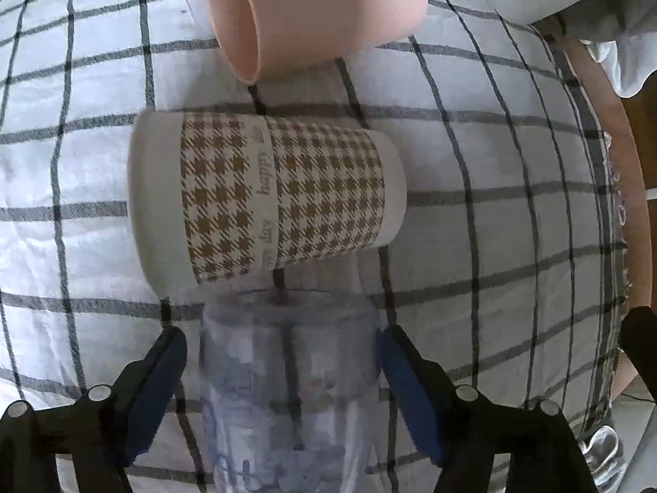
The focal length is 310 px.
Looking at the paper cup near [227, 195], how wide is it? 5.4 cm, roughly.
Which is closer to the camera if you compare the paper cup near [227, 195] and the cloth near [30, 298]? Should be the paper cup.
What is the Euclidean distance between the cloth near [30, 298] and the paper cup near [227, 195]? Estimated: 15.1 cm.
